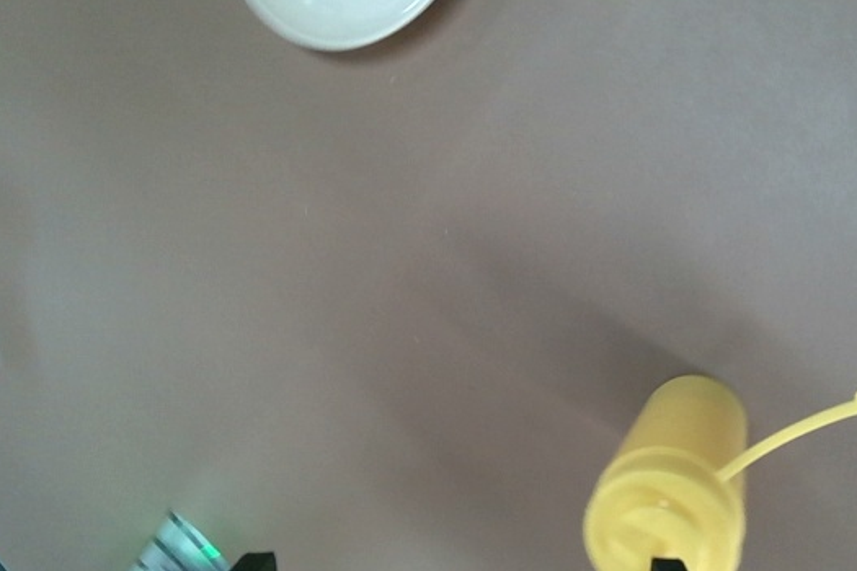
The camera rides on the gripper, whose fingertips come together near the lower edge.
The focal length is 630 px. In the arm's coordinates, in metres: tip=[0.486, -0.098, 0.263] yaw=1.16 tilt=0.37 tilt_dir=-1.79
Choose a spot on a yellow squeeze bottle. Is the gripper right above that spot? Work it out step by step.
Yellow squeeze bottle: pixel (668, 493)
Spot straight below the gripper: (636, 359)
Gap right in the picture ≈ 0.039 m
Gap up in the picture ≈ -0.016 m
Picture right, in the arm's axes = (cos(yaw), sin(yaw)) = (cos(1.16), sin(1.16)) = (0.399, 0.917)
Picture up, in the arm's axes = (-sin(yaw), cos(yaw)) = (-0.917, 0.399)
Move = gap right × picture right + gap up × picture up = 0.039 × (0.399, 0.917) + (-0.016) × (-0.917, 0.399) = (0.030, 0.029) m
New position = tip + move = (0.486, -0.098) + (0.030, 0.029) = (0.516, -0.069) m
Distance to move = √(0.030² + 0.029²) = 0.042 m
Lined up (within 0.02 m)? 0.042 ≥ 0.02, so no
